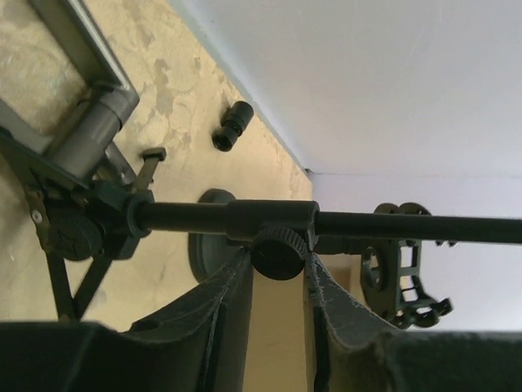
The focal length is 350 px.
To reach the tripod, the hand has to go left.
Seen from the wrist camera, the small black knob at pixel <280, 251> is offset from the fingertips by 0.2 cm right.
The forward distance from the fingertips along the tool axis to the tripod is 2.4 cm.
